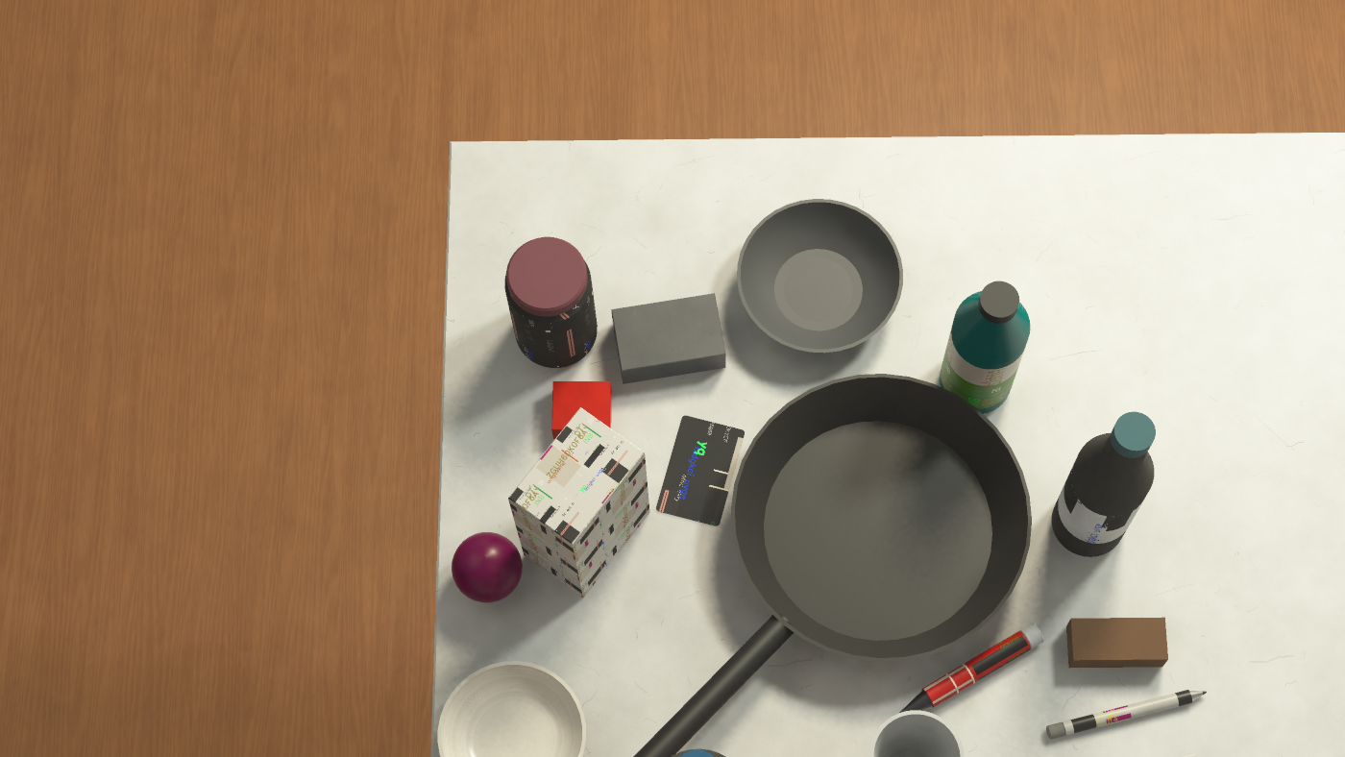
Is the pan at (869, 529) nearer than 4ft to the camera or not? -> no
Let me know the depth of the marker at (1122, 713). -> Close to 6.2ft.
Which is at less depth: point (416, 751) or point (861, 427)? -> Point (861, 427).
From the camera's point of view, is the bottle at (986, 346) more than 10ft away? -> no
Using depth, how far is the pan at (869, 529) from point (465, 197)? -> I'd say 1.5ft.
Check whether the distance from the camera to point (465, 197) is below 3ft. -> no
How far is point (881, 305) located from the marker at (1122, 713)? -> Close to 1.3ft.
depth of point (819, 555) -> Around 6.4ft.
